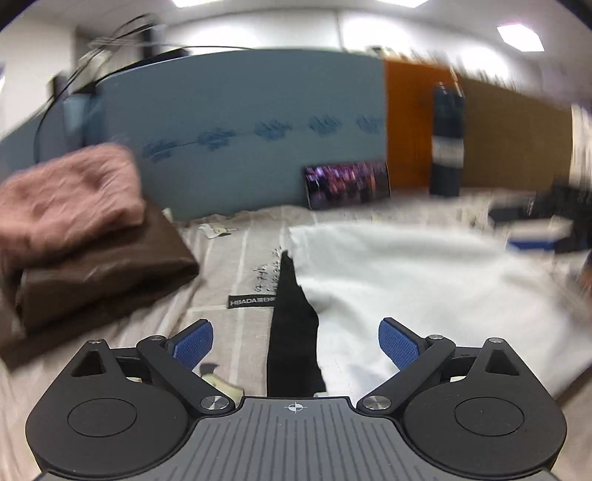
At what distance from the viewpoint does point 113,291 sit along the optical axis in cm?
21.7

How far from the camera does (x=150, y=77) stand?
0.300m

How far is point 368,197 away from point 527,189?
0.467 metres

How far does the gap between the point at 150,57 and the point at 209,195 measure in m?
0.272

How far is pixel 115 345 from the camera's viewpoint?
18.5 cm

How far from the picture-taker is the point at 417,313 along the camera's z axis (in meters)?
0.205

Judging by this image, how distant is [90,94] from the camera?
313 millimetres

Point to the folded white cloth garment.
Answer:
(407, 274)

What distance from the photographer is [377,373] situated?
0.519 ft

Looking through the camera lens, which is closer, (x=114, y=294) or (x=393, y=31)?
(x=114, y=294)

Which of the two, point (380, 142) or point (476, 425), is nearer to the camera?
point (476, 425)

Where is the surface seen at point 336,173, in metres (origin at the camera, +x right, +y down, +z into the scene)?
(0.066, -0.135, 0.443)

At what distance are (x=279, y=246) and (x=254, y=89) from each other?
24.0 centimetres

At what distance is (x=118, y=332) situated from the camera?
20.0 cm

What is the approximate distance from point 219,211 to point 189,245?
0.110 m

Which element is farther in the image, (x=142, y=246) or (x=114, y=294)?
(x=142, y=246)

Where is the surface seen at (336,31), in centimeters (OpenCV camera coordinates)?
(56.6, -319.2, 297.8)

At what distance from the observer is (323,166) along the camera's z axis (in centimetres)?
43.8
